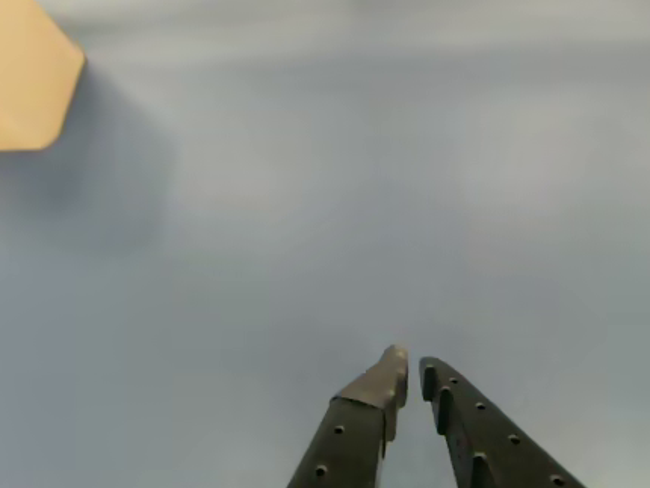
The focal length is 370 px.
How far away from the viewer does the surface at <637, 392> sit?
0.155 m.
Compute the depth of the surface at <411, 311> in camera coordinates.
0.180 m.
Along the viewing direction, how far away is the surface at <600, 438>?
0.151 m.
